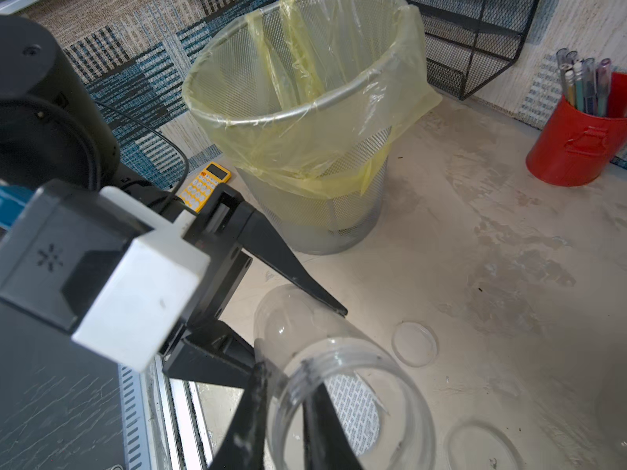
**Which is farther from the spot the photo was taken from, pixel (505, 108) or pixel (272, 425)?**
Pixel (505, 108) is deeper.

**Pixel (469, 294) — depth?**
Roughly 402 mm.

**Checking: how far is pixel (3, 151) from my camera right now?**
I'd say 99 mm.

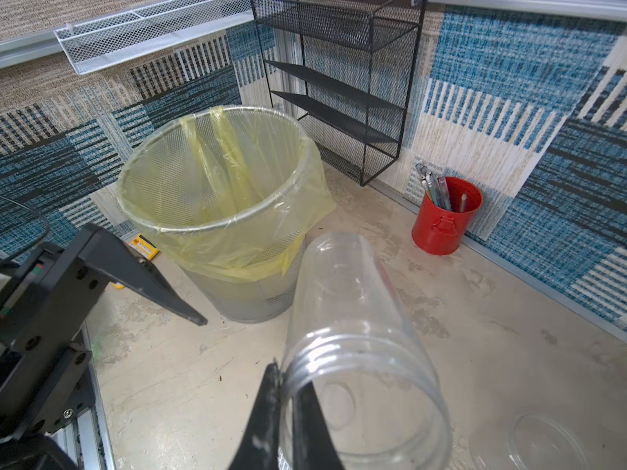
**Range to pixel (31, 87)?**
Approximately 442 mm.

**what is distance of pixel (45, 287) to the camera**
132 mm, roughly.

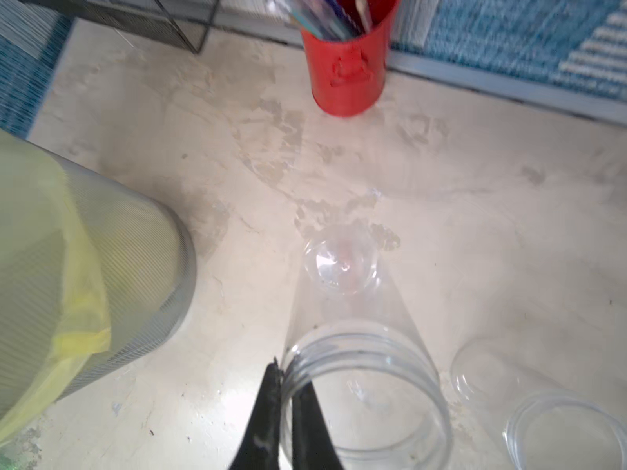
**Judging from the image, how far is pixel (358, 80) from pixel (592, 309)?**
Around 312 mm, point to point.

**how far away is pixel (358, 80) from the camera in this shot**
Close to 281 mm.

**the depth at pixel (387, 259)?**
The camera is 318 mm from pixel (387, 259).

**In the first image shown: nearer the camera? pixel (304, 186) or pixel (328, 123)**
Pixel (328, 123) is closer.

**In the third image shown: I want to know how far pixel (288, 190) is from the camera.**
The depth is 342 mm.

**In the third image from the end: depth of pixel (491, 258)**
Depth: 423 mm.

